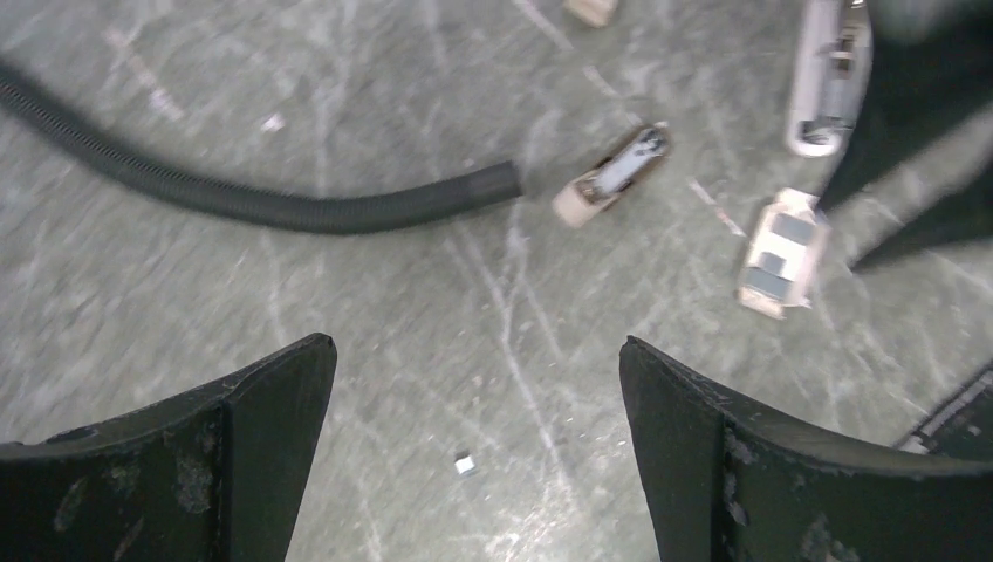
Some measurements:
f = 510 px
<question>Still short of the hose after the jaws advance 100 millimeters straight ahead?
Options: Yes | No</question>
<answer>Yes</answer>
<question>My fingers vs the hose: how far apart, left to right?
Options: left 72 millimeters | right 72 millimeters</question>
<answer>left 72 millimeters</answer>
